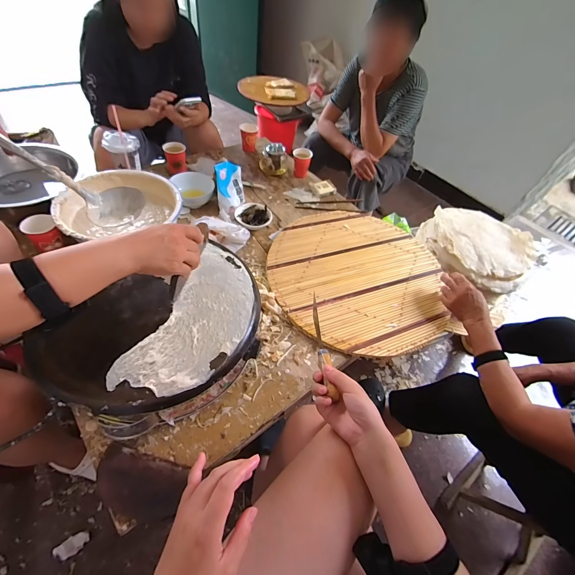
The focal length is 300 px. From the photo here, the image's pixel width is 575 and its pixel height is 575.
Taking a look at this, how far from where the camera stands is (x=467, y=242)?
3.110 ft

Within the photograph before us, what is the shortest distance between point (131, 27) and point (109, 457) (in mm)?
1291

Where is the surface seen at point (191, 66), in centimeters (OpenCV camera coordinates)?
(-39.1, -90.1, 120.6)

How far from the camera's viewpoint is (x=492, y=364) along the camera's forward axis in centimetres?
65.4

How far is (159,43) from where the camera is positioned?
1125 millimetres

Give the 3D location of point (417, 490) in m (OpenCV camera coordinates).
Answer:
(0.161, 0.251, 0.365)

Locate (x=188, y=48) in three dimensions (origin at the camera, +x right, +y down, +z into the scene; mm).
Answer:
(-392, -941, 1168)

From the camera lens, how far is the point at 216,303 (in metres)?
0.550

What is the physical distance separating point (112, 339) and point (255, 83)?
6.882ft

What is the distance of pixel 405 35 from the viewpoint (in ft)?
3.538

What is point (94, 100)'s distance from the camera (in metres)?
1.138

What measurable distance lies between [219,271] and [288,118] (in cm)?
189.9

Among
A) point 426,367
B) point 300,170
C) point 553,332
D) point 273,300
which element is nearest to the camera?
point 273,300

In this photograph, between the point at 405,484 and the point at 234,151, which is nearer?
the point at 405,484

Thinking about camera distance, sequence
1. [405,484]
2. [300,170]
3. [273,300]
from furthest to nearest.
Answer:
[300,170]
[273,300]
[405,484]

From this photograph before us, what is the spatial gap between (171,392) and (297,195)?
82.5cm

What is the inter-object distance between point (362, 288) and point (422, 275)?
20.8cm

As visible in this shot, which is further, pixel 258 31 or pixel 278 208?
pixel 258 31

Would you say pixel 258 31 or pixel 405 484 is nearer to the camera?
pixel 405 484

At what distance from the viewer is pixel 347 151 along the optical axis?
1.321 metres

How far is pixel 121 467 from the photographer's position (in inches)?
19.33

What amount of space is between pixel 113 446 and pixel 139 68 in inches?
52.16

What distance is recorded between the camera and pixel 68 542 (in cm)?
80.7
